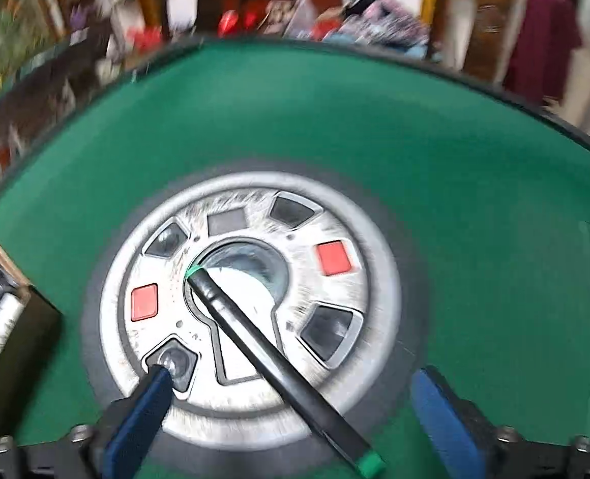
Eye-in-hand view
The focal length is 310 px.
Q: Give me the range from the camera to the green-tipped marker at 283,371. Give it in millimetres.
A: 139 millimetres
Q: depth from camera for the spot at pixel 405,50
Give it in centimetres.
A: 134 centimetres
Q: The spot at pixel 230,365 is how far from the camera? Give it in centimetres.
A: 15 centimetres
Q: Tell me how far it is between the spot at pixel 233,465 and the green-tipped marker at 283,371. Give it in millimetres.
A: 55 millimetres
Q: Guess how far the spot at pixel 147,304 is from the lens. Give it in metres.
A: 0.17 metres
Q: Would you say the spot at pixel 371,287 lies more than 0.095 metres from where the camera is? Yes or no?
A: yes
